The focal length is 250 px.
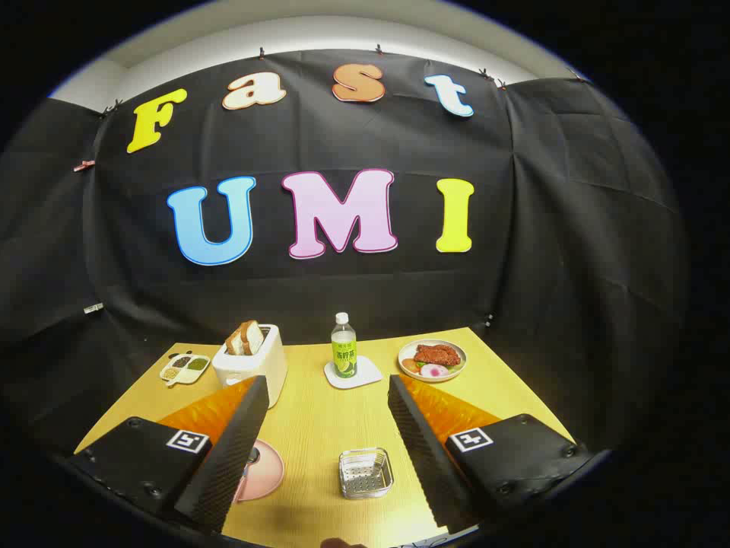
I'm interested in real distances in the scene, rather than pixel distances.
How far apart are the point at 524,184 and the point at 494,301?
588 millimetres

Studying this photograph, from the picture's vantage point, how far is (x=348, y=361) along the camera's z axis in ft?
1.92

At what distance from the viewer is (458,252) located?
2.818 ft

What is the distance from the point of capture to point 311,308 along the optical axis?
808mm

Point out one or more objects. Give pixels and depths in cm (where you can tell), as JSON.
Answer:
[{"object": "pale wall", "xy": [310, 34]}, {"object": "yellow wooden table", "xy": [326, 415], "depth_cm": 46.8}]

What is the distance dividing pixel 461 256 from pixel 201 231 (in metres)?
0.90

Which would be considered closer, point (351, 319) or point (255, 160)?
point (255, 160)

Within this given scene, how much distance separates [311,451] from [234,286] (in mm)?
625

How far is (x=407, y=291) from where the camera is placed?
2.793ft

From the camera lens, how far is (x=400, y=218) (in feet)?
2.59

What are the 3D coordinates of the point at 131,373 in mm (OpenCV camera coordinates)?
(-1023, 506, 644)

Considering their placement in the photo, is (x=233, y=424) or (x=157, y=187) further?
(x=157, y=187)

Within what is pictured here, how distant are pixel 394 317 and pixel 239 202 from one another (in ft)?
2.24

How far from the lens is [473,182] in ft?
2.67

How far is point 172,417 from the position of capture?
2.67 inches

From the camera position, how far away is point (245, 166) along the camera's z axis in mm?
654

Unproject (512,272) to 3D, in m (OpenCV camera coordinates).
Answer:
(0.631, -0.013, 0.932)

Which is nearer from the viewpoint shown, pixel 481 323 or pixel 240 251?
pixel 240 251
